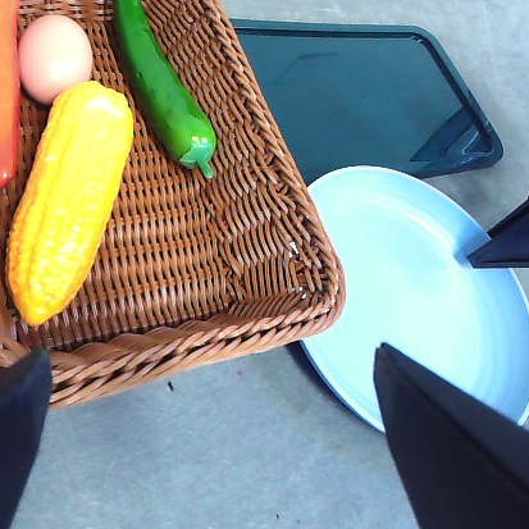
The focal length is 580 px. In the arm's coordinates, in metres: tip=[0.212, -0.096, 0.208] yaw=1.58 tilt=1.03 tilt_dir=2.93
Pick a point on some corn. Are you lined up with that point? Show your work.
Corn: at (64, 211)
Spot straight below the gripper: (73, 519)
Error right in the picture ≈ -0.032 m
Error up in the picture ≈ 0.121 m
Picture right, in the arm's axes = (cos(yaw), sin(yaw)) = (cos(1.58), sin(1.58)) = (-0.009, 1.000)
Picture up, in the arm's axes = (-sin(yaw), cos(yaw)) = (-1.000, -0.009)
Move = error right × picture right + error up × picture up = -0.032 × (-0.009, 1.000) + 0.121 × (-1.000, -0.009) = (-0.121, -0.033) m
New position = tip + move = (0.212, -0.096) + (-0.121, -0.033) = (0.091, -0.129) m
Distance to move = √((-0.121)² + (-0.033)²) = 0.125 m
Lined up (within 0.02 m)? 0.125 ≥ 0.02, so no
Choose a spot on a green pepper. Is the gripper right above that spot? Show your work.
Green pepper: at (177, 119)
Spot straight below the gripper: (73, 519)
Error right in the picture ≈ 0.024 m
Error up in the picture ≈ 0.212 m
Picture right, in the arm's axes = (cos(yaw), sin(yaw)) = (cos(1.58), sin(1.58)) = (-0.009, 1.000)
Picture up, in the arm's axes = (-sin(yaw), cos(yaw)) = (-1.000, -0.009)
Move = error right × picture right + error up × picture up = 0.024 × (-0.009, 1.000) + 0.212 × (-1.000, -0.009) = (-0.212, 0.022) m
New position = tip + move = (0.212, -0.096) + (-0.212, 0.022) = (0.000, -0.074) m
Distance to move = √((-0.212)² + 0.022²) = 0.213 m
Lined up (within 0.02 m)? 0.213 ≥ 0.02, so no
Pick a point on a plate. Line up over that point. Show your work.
Plate: at (459, 318)
Spot straight below the gripper: (73, 519)
Error right in the picture ≈ 0.256 m
Error up in the picture ≈ 0.144 m
Picture right, in the arm's axes = (cos(yaw), sin(yaw)) = (cos(1.58), sin(1.58)) = (-0.009, 1.000)
Picture up, in the arm's axes = (-sin(yaw), cos(yaw)) = (-1.000, -0.009)
Move = error right × picture right + error up × picture up = 0.256 × (-0.009, 1.000) + 0.144 × (-1.000, -0.009) = (-0.146, 0.255) m
New position = tip + move = (0.212, -0.096) + (-0.146, 0.255) = (0.066, 0.159) m
Distance to move = √((-0.146)² + 0.255²) = 0.294 m
Lined up before moving (within 0.02 m)? 0.294 ≥ 0.02, so no
